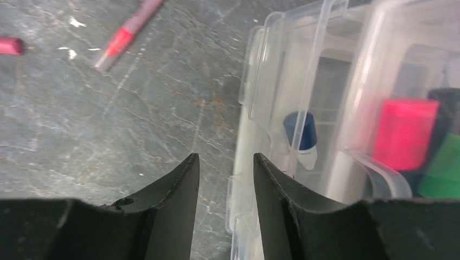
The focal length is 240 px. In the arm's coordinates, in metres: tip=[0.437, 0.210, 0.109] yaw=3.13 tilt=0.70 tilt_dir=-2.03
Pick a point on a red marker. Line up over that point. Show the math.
Red marker: pixel (14, 41)
Where the gripper would land: (193, 123)
Error right in the picture: about -0.131 m
Error up in the picture: about 0.072 m
Picture right, in the arm's axes = (cos(yaw), sin(yaw)) = (cos(3.13), sin(3.13)) = (-1.000, 0.012)
Picture up, in the arm's axes = (-sin(yaw), cos(yaw)) = (-0.012, -1.000)
Move = error right * picture right + error up * picture up = -0.131 * (-1.000, 0.012) + 0.072 * (-0.012, -1.000) = (0.130, -0.074) m
Target = tip + move = (0.437, 0.210) + (0.130, -0.074) = (0.567, 0.136) m
Distance to move = sqrt(0.130^2 + (-0.074)^2) = 0.150 m
Lined up before the move (within 0.02 m)? 0.150 >= 0.02, so no
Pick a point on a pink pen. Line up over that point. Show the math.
Pink pen: pixel (120, 40)
Where the gripper would land: (193, 123)
Error right in the picture: about -0.060 m
Error up in the picture: about 0.076 m
Picture right, in the arm's axes = (cos(yaw), sin(yaw)) = (cos(3.13), sin(3.13)) = (-1.000, 0.012)
Picture up, in the arm's axes = (-sin(yaw), cos(yaw)) = (-0.012, -1.000)
Move = error right * picture right + error up * picture up = -0.060 * (-1.000, 0.012) + 0.076 * (-0.012, -1.000) = (0.059, -0.077) m
Target = tip + move = (0.437, 0.210) + (0.059, -0.077) = (0.496, 0.133) m
Distance to move = sqrt(0.059^2 + (-0.077)^2) = 0.097 m
Lined up before the move (within 0.02 m)? 0.097 >= 0.02, so no
